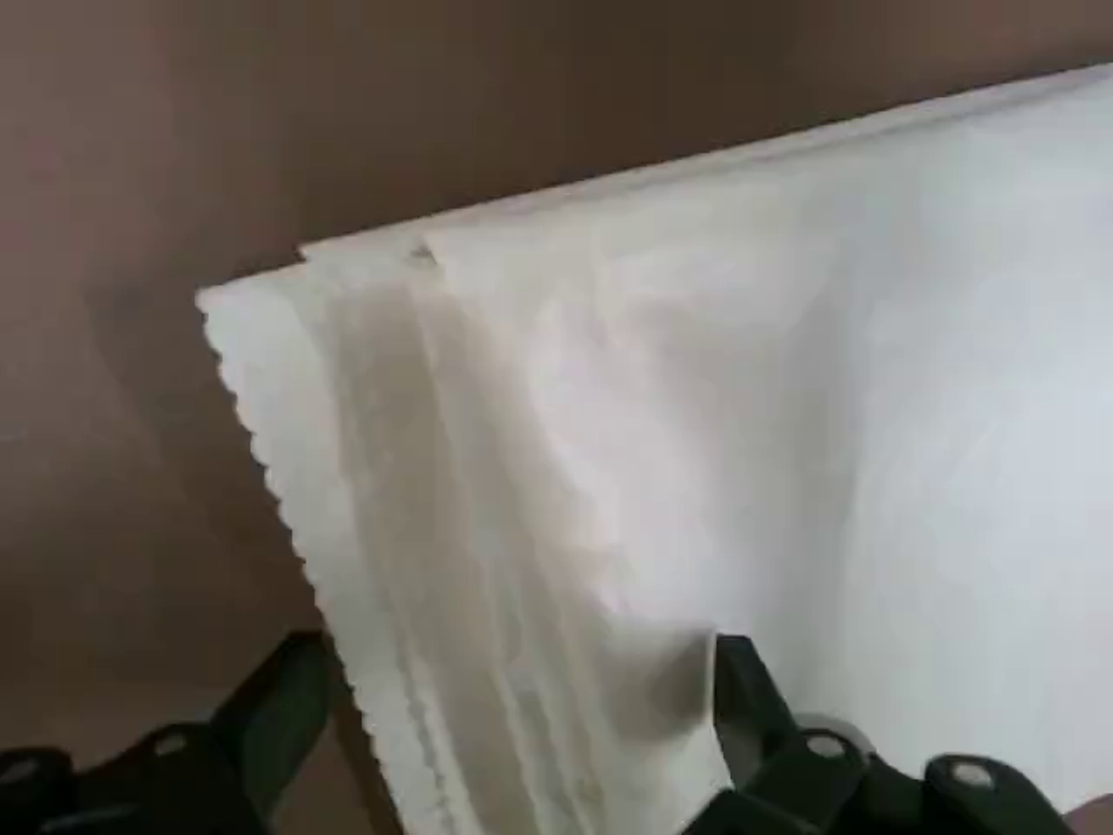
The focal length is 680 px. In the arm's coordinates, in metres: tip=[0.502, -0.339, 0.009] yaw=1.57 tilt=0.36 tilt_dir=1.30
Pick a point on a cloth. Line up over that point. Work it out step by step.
Cloth: at (778, 392)
Going straight down, the gripper lands at: (523, 645)
Gap right in the image ≈ 0.058 m
Gap up in the image ≈ 0.057 m
Image right, in the arm's axes = (cos(yaw), sin(yaw)) = (cos(1.57), sin(1.57)) = (0.001, 1.000)
Image up, in the arm's axes = (-sin(yaw), cos(yaw)) = (-1.000, 0.001)
Move = gap right × image right + gap up × image up = 0.058 × (0.001, 1.000) + 0.057 × (-1.000, 0.001) = (-0.057, 0.058) m
Goal = tip + move = (0.502, -0.339) + (-0.057, 0.058) = (0.445, -0.281) m
Distance to move = √((-0.057)² + 0.058²) = 0.081 m
Lined up to begin with (within 0.02 m)? 0.081 ≥ 0.02, so no
